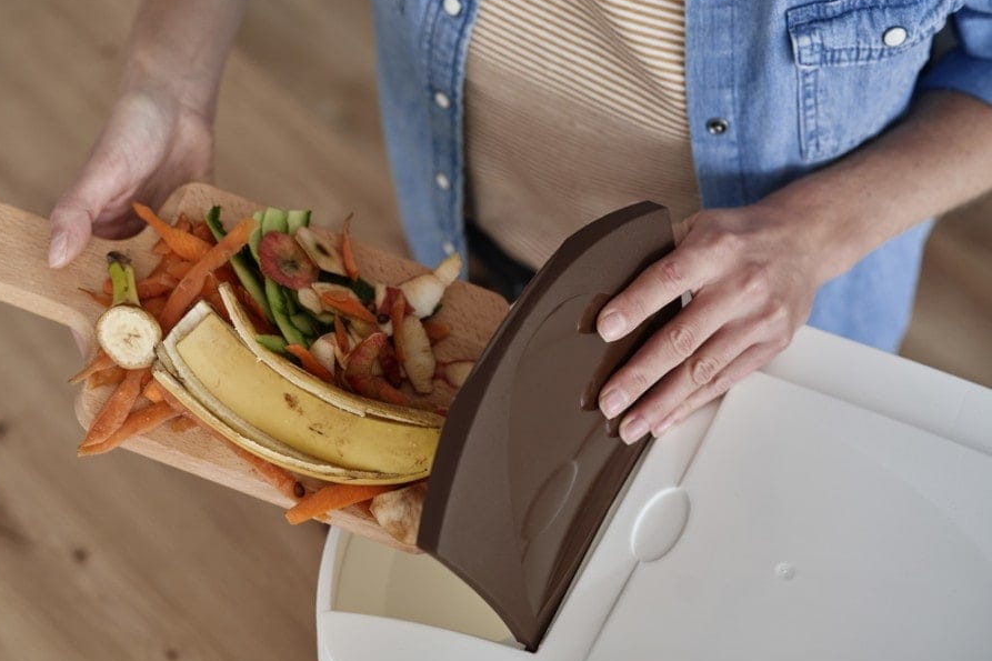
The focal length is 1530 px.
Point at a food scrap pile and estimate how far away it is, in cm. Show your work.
Position in the image: (278, 360)
Endpoints: (88, 290), (438, 430)
Size in pixels = √((438 - 88)² + (430 - 290)²) = 377 px
Real size ≈ 21.9 cm
Depth = focal length × real size / size in pixels = 1530 × 21.9 / 377 = 88.9 cm
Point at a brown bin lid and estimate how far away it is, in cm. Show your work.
Position in the image: (541, 429)
Endpoints: (488, 602), (614, 212)
Size in pixels = √((614 - 488)² + (602 - 212)²) = 410 px
Real size ≈ 20.0 cm
Depth = focal length × real size / size in pixels = 1530 × 20.0 / 410 = 74.6 cm
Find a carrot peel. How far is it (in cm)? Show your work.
Position in the image: (331, 500)
Endpoints: (287, 514), (393, 487)
Size in pixels = √((393 - 287)² + (514 - 487)²) = 109 px
Real size ≈ 6.2 cm
Depth = focal length × real size / size in pixels = 1530 × 6.2 / 109 = 87.0 cm
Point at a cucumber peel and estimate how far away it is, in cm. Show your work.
Position in the image: (239, 262)
Endpoints: (209, 210), (270, 314)
Size in pixels = √((270 - 209)² + (314 - 210)²) = 121 px
Real size ≈ 7.3 cm
Depth = focal length × real size / size in pixels = 1530 × 7.3 / 121 = 92.3 cm
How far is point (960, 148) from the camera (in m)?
0.91
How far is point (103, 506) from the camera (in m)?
1.16
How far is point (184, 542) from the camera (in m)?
1.13
